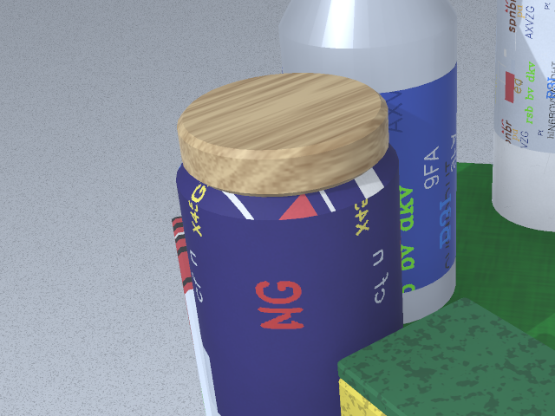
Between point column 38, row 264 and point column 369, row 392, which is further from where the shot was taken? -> point column 38, row 264
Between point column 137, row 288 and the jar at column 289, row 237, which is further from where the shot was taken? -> point column 137, row 288
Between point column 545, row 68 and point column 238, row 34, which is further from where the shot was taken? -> point column 238, row 34
